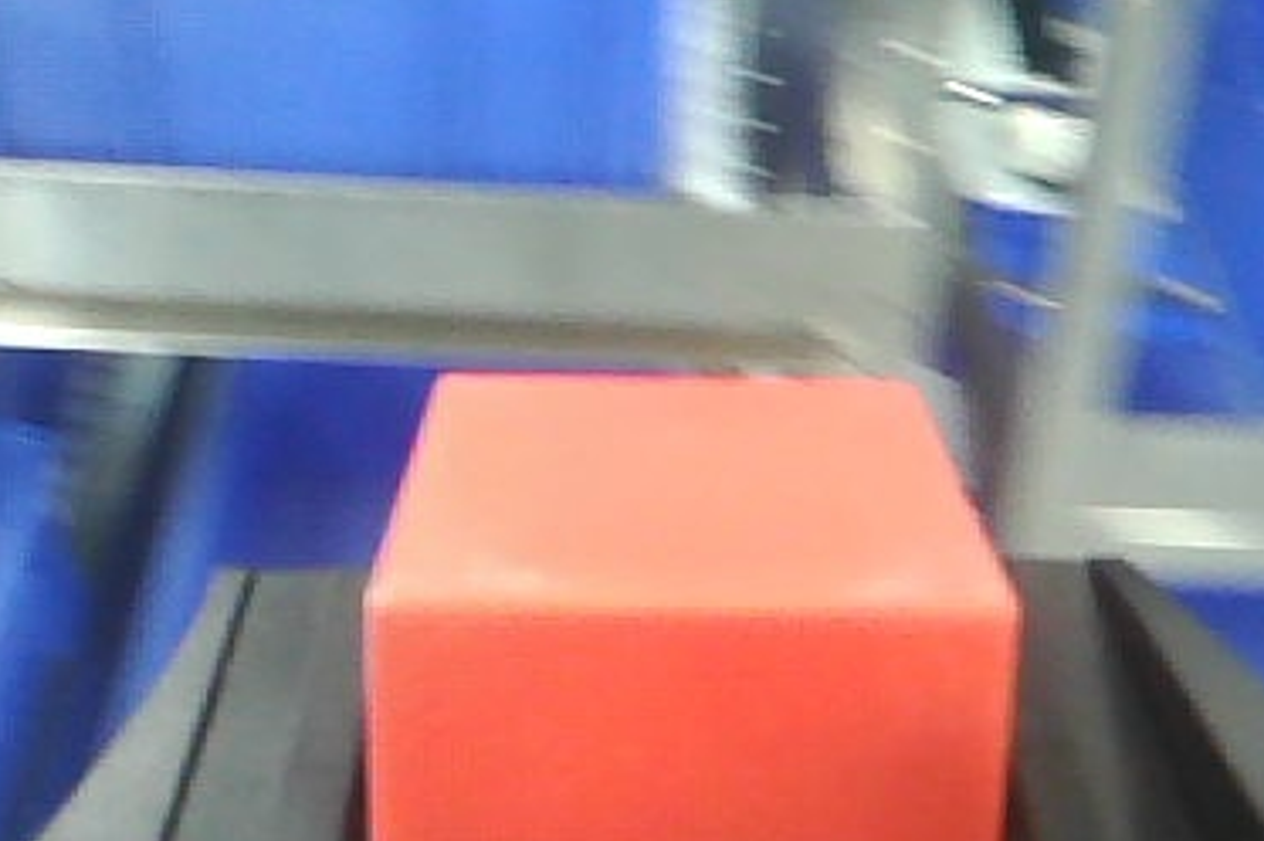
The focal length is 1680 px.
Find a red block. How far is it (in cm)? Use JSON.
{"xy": [692, 629], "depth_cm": 8.6}
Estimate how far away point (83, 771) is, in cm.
104.3
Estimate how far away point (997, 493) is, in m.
0.918
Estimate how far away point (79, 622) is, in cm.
104.1
